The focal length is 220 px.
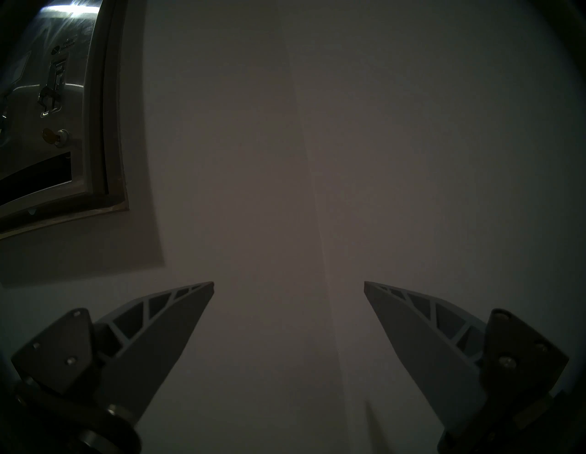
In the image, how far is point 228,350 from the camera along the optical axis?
0.298 m

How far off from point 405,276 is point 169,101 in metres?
0.383

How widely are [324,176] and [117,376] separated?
29.4 cm

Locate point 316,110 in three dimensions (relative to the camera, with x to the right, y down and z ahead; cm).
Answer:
(3.7, -16.0, 30.0)

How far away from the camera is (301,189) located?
0.318 metres

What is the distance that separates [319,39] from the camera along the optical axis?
286 millimetres

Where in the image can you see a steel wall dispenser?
(47, 95)

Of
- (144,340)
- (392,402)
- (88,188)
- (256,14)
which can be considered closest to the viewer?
(144,340)

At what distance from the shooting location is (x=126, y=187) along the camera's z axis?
269 millimetres

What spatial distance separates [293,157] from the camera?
12.42 inches

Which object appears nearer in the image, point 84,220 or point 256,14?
point 84,220

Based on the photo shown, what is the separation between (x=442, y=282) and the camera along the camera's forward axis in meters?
0.241

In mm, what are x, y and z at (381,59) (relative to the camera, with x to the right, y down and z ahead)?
(119, -214, 255)

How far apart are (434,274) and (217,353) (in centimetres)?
30.2

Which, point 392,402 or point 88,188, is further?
point 392,402

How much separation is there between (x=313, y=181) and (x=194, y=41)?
272 mm

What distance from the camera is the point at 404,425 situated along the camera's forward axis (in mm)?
237

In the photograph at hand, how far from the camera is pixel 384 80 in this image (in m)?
0.259
